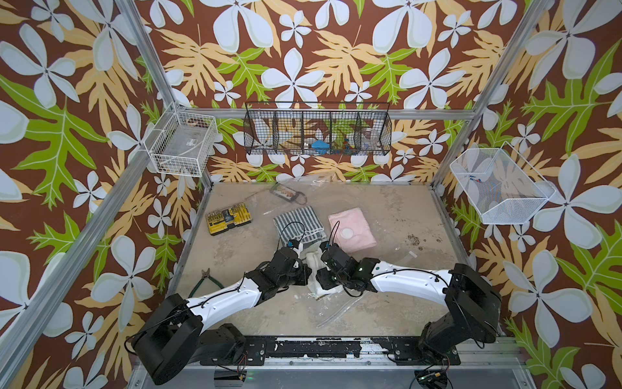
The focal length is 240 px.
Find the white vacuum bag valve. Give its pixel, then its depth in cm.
(346, 232), 100.2 cm
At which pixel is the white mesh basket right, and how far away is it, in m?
(504, 188), 0.819 m
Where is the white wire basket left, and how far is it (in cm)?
(182, 143), 87.6 cm
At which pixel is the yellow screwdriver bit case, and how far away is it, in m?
(218, 221), 1.051 m
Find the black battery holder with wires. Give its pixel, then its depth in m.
(283, 191), 1.174 m
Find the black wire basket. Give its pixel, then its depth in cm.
(292, 128), 100.0 cm
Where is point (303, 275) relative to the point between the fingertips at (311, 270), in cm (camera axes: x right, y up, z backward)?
-2.4, 1.2, 10.5
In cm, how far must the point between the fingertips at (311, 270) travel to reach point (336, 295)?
13.5
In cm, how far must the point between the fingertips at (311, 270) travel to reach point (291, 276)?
14.7
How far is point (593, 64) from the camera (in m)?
0.56
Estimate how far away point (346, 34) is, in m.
0.75
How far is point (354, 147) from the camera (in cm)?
98.8
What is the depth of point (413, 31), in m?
0.75
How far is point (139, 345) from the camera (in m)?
0.43
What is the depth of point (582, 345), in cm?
57.6
